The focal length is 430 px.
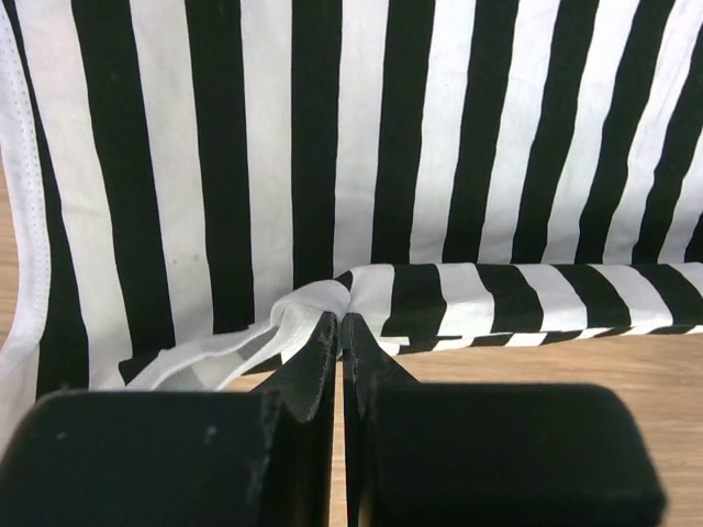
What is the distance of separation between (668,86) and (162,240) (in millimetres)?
246

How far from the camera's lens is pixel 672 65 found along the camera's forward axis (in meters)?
0.200

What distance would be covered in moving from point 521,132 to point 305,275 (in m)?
0.121

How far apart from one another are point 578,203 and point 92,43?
0.225 meters

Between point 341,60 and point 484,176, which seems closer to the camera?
point 341,60

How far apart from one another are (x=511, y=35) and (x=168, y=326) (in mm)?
201

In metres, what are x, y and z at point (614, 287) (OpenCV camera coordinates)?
(0.115, 0.009, 0.188)

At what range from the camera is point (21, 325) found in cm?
18.7

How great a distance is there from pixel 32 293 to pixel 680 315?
0.280 meters

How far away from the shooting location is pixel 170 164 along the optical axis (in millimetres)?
179

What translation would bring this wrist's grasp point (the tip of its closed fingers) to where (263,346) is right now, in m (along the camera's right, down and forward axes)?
(-0.034, 0.015, 0.031)

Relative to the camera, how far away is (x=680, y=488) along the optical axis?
0.340m

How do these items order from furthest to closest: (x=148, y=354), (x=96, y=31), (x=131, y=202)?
(x=148, y=354), (x=131, y=202), (x=96, y=31)

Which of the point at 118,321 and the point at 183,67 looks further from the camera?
the point at 118,321

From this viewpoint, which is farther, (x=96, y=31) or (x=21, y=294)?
(x=21, y=294)

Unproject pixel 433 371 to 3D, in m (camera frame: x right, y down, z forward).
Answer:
(0.046, 0.061, 0.247)

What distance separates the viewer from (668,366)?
0.929 feet

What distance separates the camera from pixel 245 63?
16.9 cm

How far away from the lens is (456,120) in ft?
0.626

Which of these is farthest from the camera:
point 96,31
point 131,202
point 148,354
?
point 148,354

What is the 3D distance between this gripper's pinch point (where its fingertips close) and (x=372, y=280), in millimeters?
36

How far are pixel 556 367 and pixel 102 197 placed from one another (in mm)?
262

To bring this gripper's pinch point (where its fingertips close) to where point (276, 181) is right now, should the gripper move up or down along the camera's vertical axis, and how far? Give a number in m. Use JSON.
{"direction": "up", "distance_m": 0.055}

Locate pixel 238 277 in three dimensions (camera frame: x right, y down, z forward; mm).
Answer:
(-53, 5, 202)

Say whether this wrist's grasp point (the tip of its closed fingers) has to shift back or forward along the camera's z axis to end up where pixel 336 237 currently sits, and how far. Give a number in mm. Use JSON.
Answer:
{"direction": "forward", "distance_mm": 54}

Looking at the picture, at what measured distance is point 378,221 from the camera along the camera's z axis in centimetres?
20.4

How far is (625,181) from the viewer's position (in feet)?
0.714
